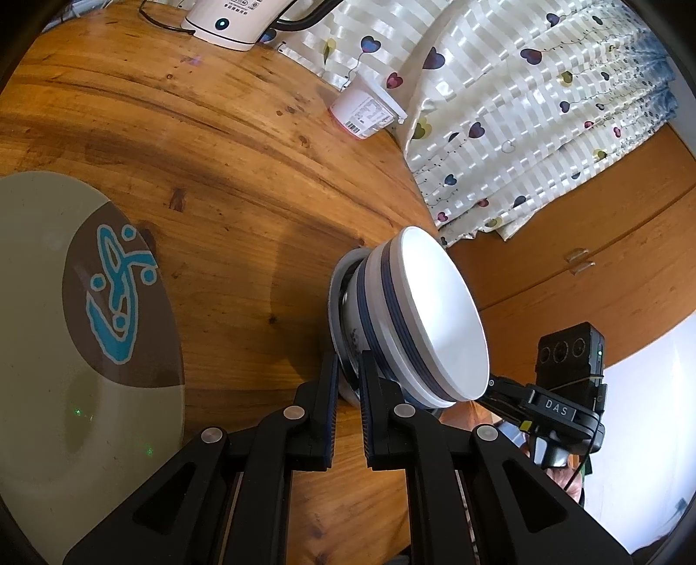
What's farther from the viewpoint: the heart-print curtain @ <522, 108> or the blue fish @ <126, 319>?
the heart-print curtain
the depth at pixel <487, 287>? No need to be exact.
approximately 970 millimetres
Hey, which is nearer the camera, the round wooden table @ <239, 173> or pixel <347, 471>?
pixel <347, 471>
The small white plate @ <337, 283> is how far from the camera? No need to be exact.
approximately 137 millimetres
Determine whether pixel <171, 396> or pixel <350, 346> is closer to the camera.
pixel <171, 396>
